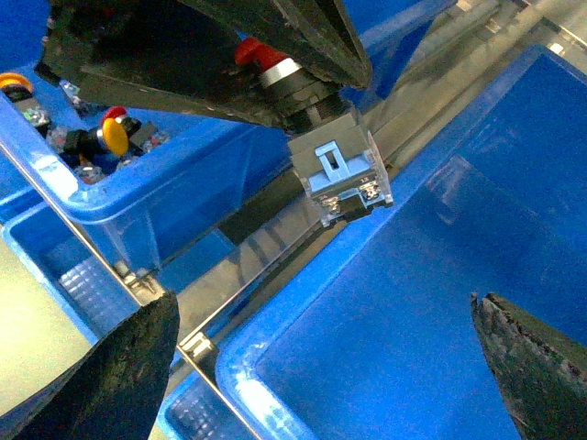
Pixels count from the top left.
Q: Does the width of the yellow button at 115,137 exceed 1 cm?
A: yes
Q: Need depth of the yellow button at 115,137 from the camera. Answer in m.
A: The yellow button at 115,137 sits about 0.383 m away.
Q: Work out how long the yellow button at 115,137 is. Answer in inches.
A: Around 1.5 in long.
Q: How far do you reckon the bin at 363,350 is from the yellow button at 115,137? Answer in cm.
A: About 33.9 cm, straight-line.
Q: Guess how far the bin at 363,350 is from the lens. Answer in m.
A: It's about 0.365 m away.
